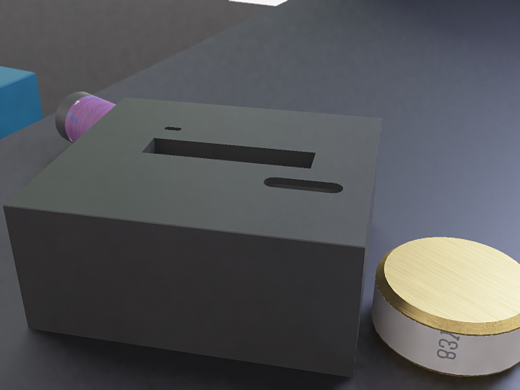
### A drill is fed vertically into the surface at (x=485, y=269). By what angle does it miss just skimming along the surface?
Around 90°.

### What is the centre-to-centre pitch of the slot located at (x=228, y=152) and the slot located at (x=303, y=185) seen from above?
Around 57 mm.

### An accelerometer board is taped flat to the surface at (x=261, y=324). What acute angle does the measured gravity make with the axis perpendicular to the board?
Around 90°.

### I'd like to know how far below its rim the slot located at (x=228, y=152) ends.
Around 10 mm.

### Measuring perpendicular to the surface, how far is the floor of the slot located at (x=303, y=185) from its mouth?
Around 4 mm.

